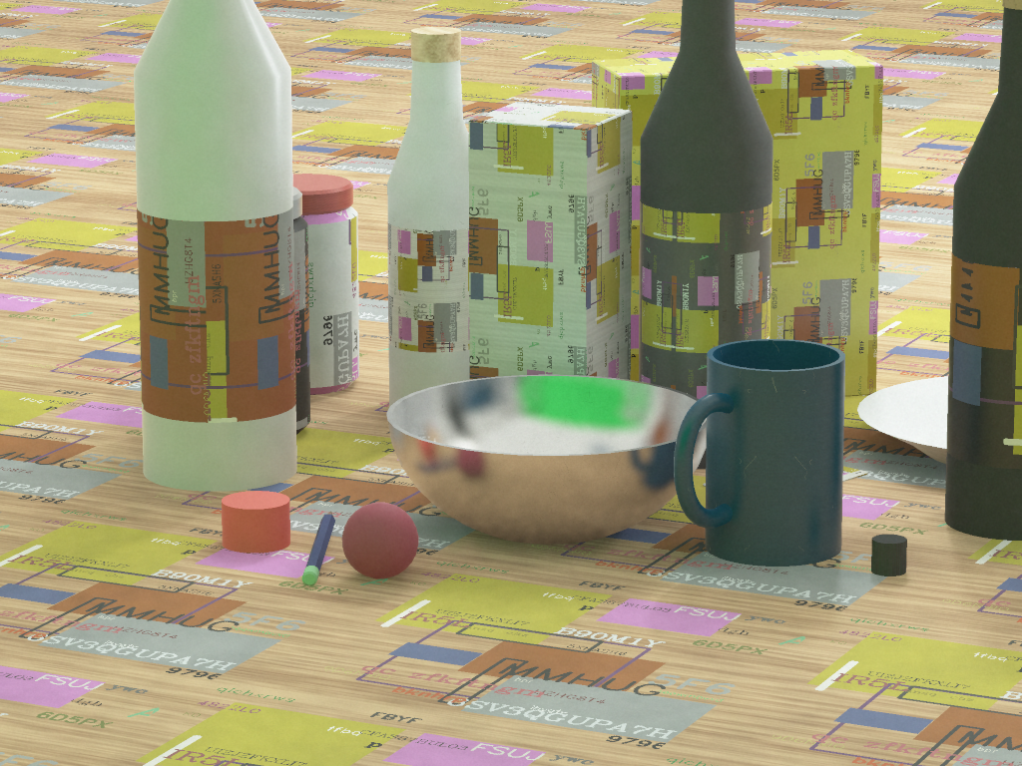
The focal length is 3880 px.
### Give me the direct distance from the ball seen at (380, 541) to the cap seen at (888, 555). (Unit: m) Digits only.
0.26

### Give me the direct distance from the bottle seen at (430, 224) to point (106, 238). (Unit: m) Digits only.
0.59

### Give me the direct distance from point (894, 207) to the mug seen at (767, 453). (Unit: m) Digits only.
0.97

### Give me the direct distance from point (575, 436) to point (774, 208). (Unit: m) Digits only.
0.25

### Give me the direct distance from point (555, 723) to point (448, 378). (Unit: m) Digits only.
0.57

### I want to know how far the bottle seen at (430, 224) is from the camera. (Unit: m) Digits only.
2.32

